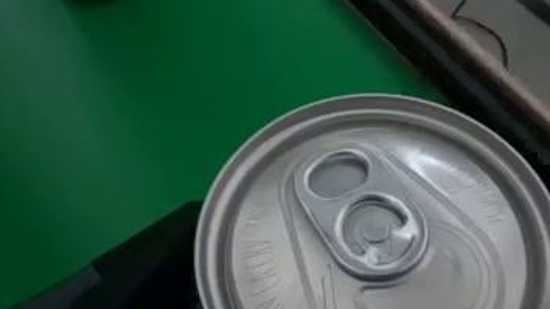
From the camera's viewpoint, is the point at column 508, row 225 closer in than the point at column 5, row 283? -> yes
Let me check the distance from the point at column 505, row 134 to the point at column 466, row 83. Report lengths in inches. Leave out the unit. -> 1.2
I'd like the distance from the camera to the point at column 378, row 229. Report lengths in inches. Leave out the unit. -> 2.6
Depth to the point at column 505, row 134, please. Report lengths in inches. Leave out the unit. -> 8.6
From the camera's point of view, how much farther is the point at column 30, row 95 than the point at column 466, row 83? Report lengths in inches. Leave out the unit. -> 1.8
